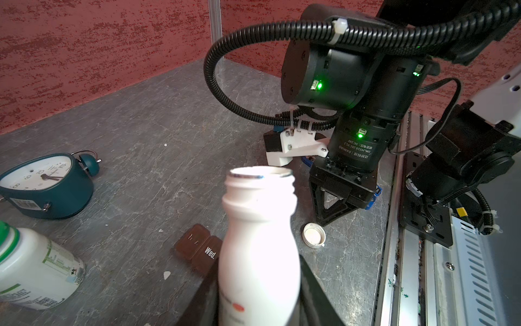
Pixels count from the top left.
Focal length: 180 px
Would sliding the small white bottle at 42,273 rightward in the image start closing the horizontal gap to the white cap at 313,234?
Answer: yes
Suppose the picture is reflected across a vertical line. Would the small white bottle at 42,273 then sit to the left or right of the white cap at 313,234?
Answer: right
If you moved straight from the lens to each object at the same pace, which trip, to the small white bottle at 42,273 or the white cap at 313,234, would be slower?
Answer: the white cap
